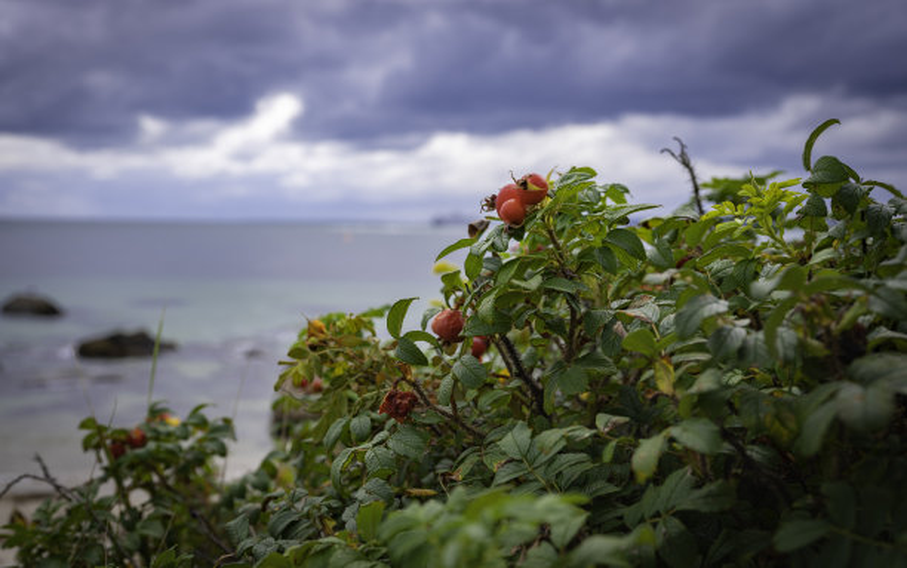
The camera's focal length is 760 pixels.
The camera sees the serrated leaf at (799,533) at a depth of 45.0 cm.
